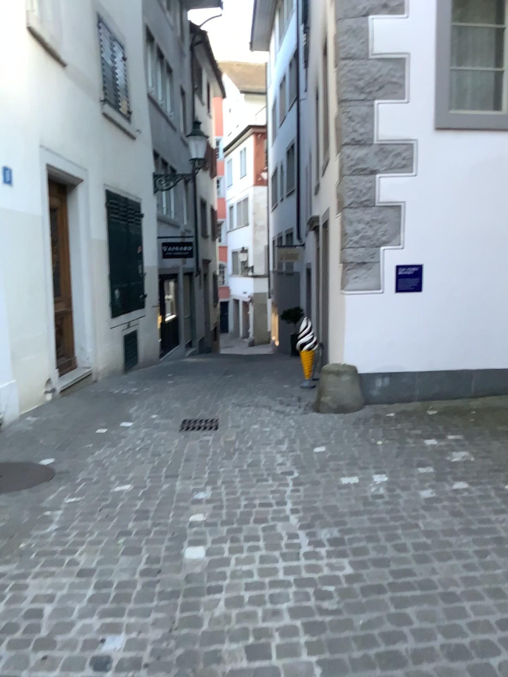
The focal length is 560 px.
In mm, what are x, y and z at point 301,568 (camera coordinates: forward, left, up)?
(2559, -221, -1079)

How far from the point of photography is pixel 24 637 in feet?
6.96

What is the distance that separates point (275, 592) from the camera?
237 centimetres

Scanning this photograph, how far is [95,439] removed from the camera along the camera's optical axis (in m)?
4.92

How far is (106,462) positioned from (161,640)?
234 centimetres

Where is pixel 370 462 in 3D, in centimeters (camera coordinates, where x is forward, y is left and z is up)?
(399, -83, -93)

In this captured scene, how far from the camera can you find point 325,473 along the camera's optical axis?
3822mm

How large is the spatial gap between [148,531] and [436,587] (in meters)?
1.50

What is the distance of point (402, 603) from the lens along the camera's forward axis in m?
2.24

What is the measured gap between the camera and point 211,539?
2.91 meters

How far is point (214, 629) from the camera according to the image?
213cm

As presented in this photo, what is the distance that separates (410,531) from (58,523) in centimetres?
191

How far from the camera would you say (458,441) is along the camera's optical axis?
441cm

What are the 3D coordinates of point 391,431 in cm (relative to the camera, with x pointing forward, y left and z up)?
(485, -119, -86)

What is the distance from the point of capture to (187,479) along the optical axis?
388 cm
